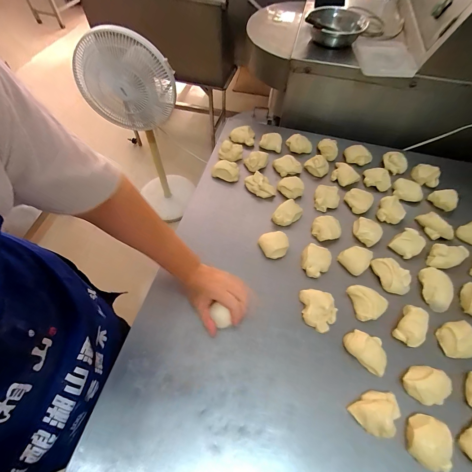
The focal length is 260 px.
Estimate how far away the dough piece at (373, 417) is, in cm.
41.2
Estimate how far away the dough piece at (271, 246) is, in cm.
56.4
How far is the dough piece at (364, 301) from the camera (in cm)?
50.9
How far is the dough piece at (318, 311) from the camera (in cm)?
49.7
